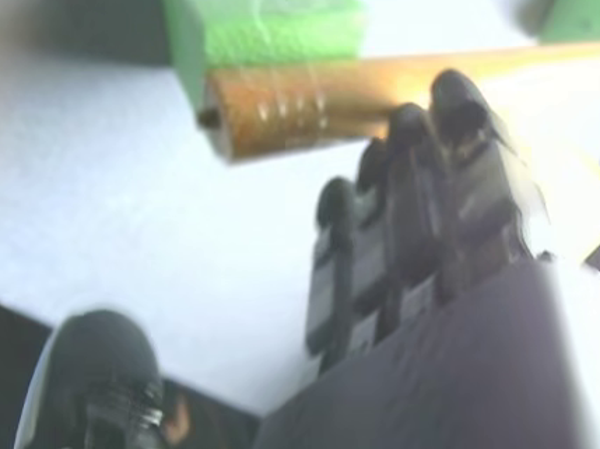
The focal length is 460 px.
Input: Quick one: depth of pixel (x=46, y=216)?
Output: ~240 millimetres
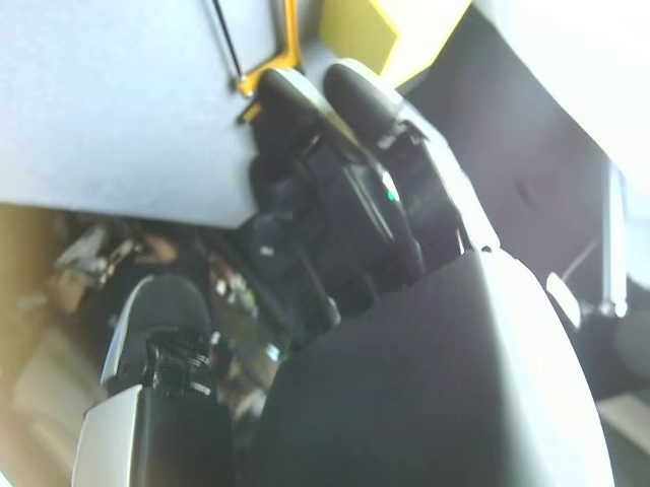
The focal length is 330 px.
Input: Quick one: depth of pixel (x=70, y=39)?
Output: ~182 millimetres
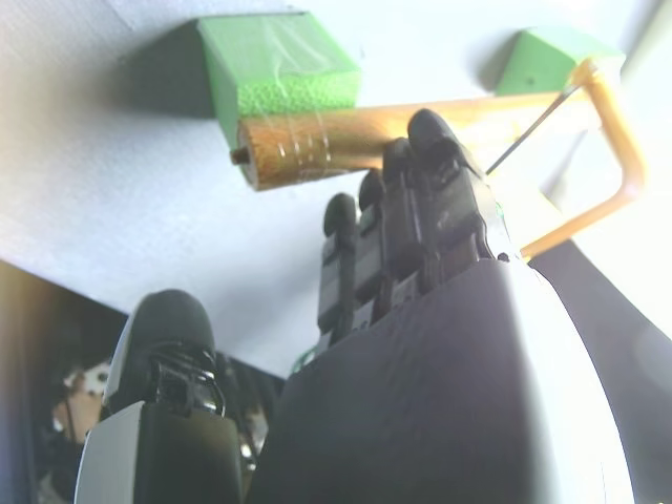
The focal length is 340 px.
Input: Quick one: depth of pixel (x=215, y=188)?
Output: ~226 millimetres
